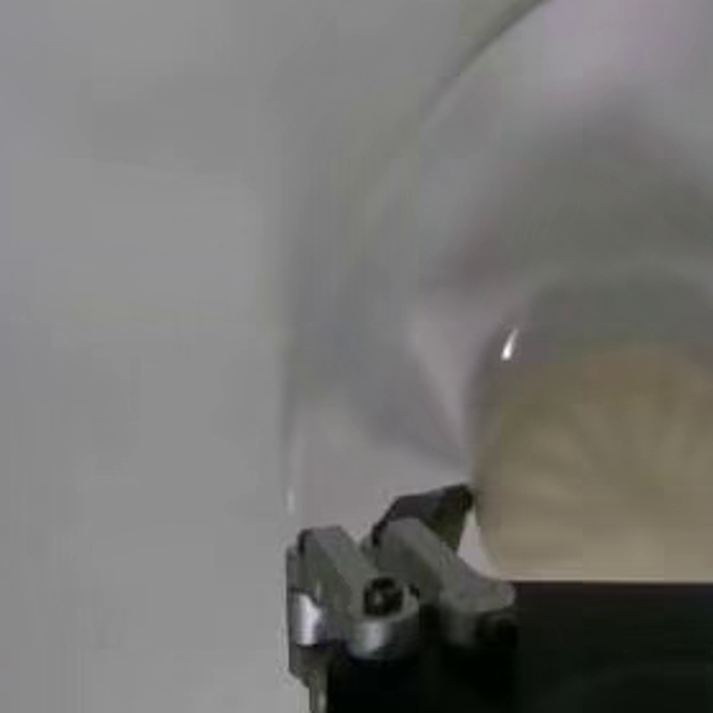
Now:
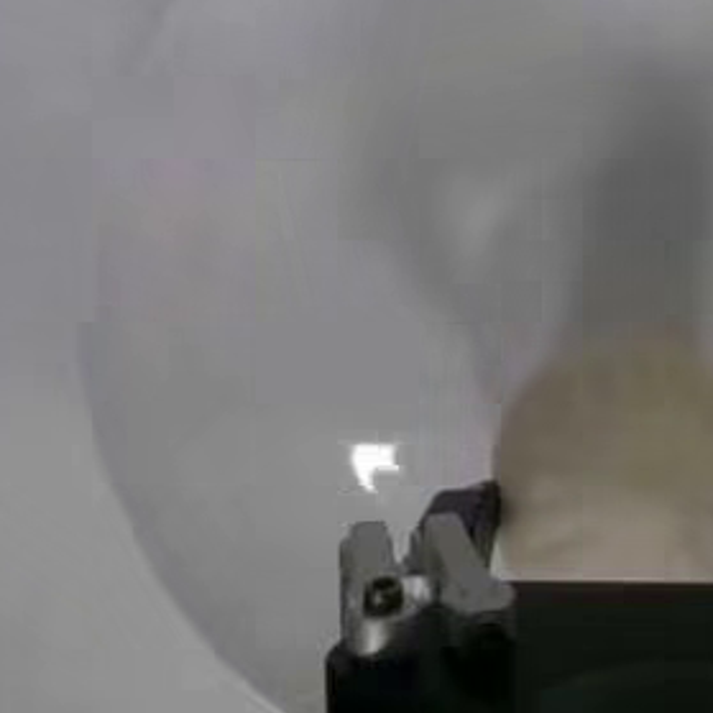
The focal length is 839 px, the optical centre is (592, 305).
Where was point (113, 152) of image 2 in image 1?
[312, 389]
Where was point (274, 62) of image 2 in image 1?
[475, 256]
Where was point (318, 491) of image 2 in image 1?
out of view
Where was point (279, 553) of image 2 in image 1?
out of view
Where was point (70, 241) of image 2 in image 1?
[259, 480]
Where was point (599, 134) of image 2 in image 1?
out of view
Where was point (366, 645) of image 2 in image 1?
on the gripper
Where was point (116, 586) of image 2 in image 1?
out of view
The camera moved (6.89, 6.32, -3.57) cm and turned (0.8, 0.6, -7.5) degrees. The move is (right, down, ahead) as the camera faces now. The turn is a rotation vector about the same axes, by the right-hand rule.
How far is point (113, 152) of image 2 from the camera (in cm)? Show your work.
In image 1: (312, 389)
Lens distortion: small
Corrected for the turn = (312, 389) rotated by (-0.8, -0.6, 7.5) degrees = (292, 363)
Parallax in y = 363 − 152 = 211 px
Pixels from centre = 363 − 305 = 58 px
Depth = (focal length × move down − pixels from centre × move ahead) / parallax = (839 × 6.32 − 58 × (-3.57)) / 211 = (5302.48 − (-207.06)) / 211 = 5509.54 / 211 = 26.1 cm
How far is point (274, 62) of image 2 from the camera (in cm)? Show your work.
In image 1: (475, 256)
Lens distortion: small
Corrected for the turn = (475, 256) rotated by (-0.8, -0.6, 7.5) degrees = (473, 252)
Parallax in x = 473 − 274 = 199 px
Pixels from centre = 473 − 592 = -119 px
Depth = (focal length × move right − pixels from centre × move ahead) / parallax = (839 × 6.89 − (-119) × (-3.57)) / 199 = (5780.71 − 424.83) / 199 = 5355.88 / 199 = 26.9 cm
